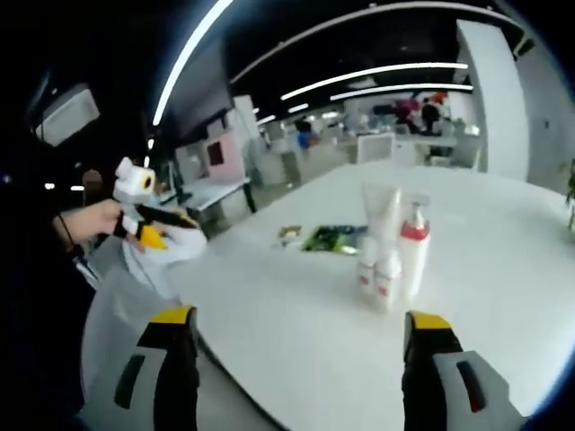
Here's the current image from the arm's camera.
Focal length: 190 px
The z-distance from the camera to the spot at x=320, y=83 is 392 centimeters.
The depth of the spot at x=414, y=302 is 25 centimeters.
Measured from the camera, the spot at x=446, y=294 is 23 centimeters away.
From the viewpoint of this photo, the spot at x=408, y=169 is 86 centimeters away.
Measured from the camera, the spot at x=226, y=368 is 22 centimeters away.
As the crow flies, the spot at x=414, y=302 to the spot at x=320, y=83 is 526 centimeters.
